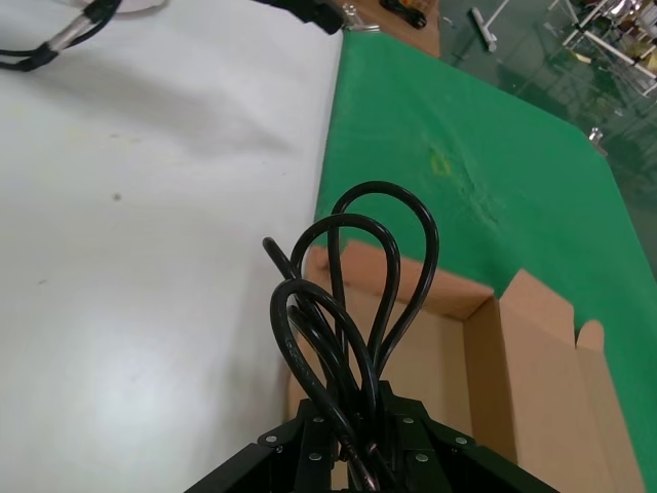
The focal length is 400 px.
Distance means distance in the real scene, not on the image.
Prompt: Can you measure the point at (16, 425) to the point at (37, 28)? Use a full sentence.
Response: The distance separating the point at (16, 425) and the point at (37, 28) is roughly 0.418 m.

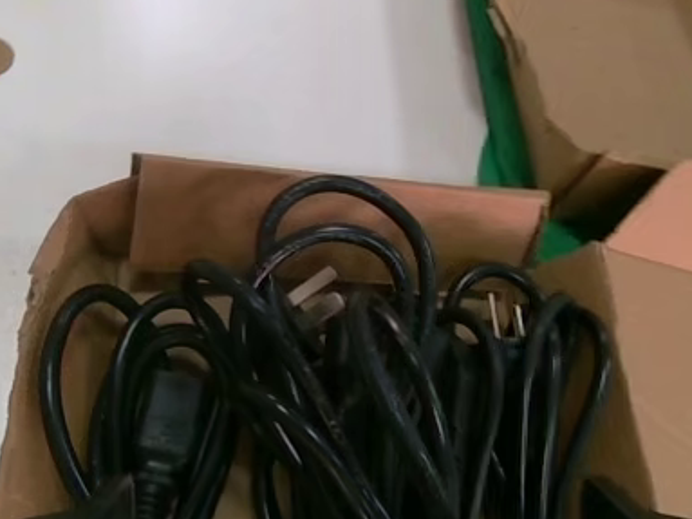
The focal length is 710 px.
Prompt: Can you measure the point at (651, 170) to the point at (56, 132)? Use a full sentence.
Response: The distance separating the point at (651, 170) and the point at (56, 132) is roughly 0.273 m.

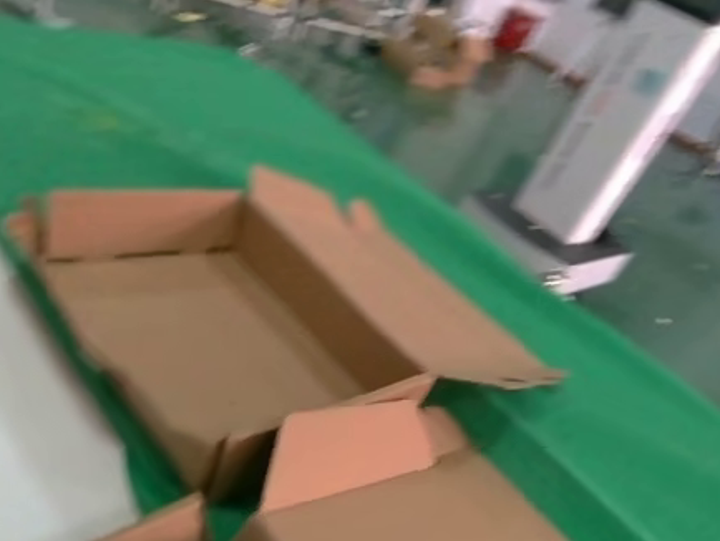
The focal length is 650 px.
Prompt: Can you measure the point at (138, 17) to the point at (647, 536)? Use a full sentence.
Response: The distance separating the point at (138, 17) and the point at (647, 536) is roughly 4.222 m.

